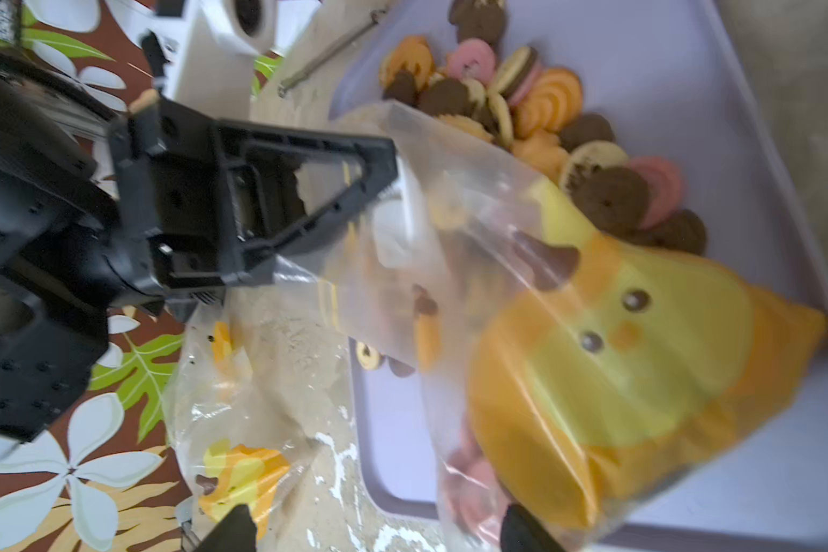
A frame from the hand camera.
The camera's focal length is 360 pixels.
Question: After a pan to centre the tray seen at [790, 503] that stops halfway, on which side of centre does the tray seen at [790, 503] remain, left or right?
Answer: right

Question: If the robot grabbed at the view's centre and missed the ziploc bag seen at [604, 358], which way should the next attempt move, right or left?
Answer: right

Question: Suppose the ziploc bag seen at [604, 358] gets nudged to the left in the picture; would it end up more centred?
Answer: yes

